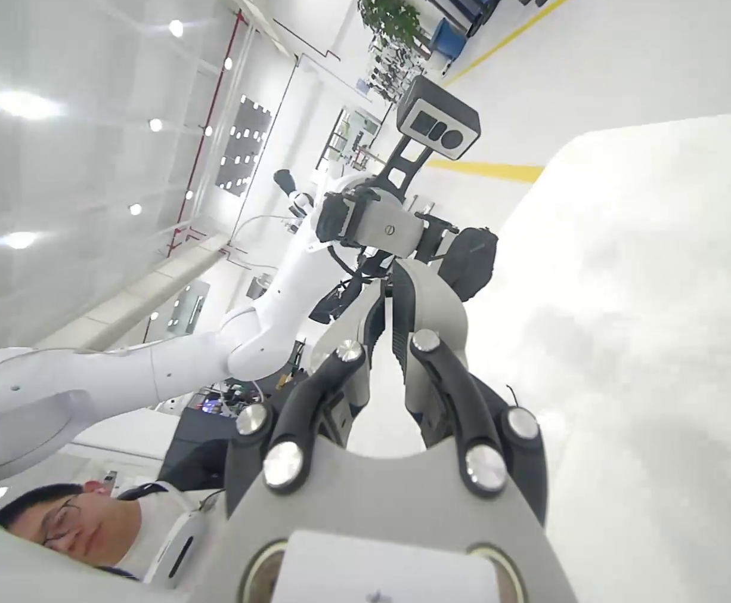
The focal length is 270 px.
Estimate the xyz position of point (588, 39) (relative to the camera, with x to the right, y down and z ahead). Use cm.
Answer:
(143.2, -167.9, 143.5)

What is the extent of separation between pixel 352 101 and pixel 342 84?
397 mm

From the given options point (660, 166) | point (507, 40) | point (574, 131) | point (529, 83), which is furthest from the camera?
point (507, 40)

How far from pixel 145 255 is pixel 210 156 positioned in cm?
267.0

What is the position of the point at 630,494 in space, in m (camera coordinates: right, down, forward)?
(0.224, 0.162, 0.221)

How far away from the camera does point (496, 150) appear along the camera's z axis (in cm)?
193.9

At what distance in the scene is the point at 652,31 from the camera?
104.7 cm

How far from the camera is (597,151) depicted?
0.369 meters

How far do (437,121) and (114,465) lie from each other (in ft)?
22.548

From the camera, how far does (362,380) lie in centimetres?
8.8

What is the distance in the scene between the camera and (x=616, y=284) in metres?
0.281

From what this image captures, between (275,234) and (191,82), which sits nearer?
(191,82)

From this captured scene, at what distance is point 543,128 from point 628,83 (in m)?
0.448

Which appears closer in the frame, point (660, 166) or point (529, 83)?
point (660, 166)

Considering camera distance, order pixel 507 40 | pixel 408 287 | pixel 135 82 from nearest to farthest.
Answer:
pixel 408 287, pixel 507 40, pixel 135 82

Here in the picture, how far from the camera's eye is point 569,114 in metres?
1.362

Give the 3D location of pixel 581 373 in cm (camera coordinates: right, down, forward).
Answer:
(24.1, 7.9, 28.5)

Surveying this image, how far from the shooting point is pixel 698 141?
0.254m

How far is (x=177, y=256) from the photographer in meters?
6.517

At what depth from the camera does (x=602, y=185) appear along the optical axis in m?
0.341

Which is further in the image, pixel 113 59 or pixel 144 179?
pixel 144 179

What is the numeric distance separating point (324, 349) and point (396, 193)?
0.227 m

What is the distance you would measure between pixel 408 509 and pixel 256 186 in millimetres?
8047
